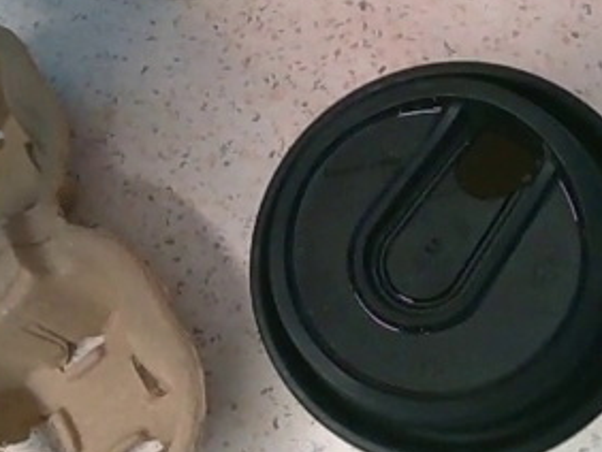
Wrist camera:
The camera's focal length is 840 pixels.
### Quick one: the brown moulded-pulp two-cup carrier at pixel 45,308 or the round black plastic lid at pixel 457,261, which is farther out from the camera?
brown moulded-pulp two-cup carrier

